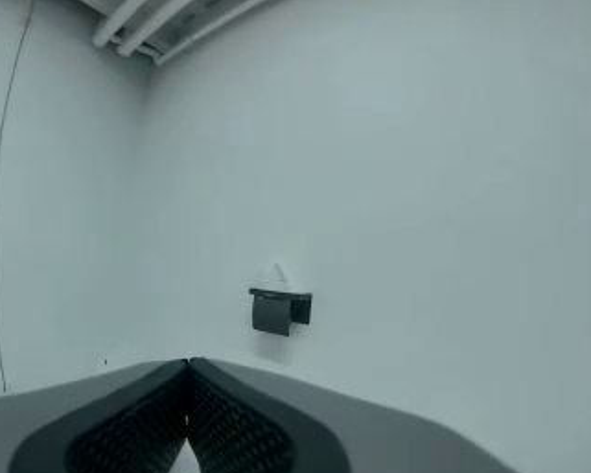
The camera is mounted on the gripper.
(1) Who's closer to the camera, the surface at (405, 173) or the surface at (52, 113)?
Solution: the surface at (405, 173)
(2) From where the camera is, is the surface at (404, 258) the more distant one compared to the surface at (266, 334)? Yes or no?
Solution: no
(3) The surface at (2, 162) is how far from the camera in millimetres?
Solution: 877 mm
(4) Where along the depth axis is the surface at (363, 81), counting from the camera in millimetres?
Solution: 1082 mm
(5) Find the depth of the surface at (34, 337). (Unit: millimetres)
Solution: 995 mm
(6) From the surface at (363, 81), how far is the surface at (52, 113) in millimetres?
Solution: 1677 mm
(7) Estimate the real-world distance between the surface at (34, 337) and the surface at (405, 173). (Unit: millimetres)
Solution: 1884 mm
